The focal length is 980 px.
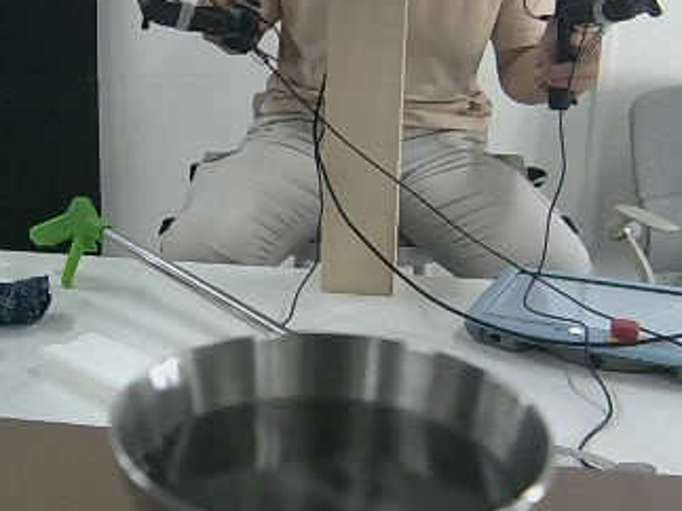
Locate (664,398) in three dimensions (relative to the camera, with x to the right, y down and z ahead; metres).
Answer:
(0.320, 0.141, 1.029)

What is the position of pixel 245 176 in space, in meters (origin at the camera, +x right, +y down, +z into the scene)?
(-0.149, -0.125, 1.537)

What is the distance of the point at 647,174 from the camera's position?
7.760ft

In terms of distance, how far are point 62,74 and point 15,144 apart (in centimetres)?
22.4

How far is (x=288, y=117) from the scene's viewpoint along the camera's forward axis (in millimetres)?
1674

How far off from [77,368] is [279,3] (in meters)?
0.910

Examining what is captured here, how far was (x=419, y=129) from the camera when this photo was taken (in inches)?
66.20

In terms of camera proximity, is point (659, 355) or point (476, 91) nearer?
point (659, 355)

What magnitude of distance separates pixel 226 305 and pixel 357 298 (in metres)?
0.246

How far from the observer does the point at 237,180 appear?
1.532m

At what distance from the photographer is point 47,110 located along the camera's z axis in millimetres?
2443

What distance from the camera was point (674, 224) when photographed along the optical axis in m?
2.158

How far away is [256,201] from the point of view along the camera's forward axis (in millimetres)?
1508

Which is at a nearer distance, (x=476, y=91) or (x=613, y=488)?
(x=613, y=488)

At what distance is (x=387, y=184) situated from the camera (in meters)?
1.235

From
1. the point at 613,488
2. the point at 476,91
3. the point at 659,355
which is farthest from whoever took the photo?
the point at 476,91

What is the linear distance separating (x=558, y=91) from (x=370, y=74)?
0.858 ft

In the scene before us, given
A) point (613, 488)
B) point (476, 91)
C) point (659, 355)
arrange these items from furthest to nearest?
point (476, 91) → point (659, 355) → point (613, 488)

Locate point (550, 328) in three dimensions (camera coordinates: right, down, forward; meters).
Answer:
(0.227, 0.079, 1.113)

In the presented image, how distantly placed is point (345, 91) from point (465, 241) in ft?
1.285

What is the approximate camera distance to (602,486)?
0.649m

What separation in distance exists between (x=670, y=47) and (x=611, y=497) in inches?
80.61
